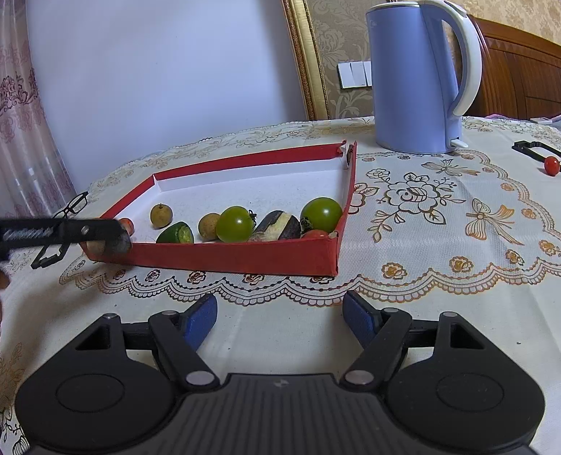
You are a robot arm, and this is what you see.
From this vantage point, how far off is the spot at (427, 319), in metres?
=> 0.136 m.
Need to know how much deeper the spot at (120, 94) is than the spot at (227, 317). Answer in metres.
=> 0.707 m.
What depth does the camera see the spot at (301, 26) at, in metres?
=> 0.678 m.
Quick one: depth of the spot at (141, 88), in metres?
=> 0.875 m.
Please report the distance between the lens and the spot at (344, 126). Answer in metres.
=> 0.534 m.
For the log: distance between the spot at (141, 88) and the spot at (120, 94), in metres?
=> 0.109 m.
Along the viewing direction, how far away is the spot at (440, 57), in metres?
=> 0.262 m.
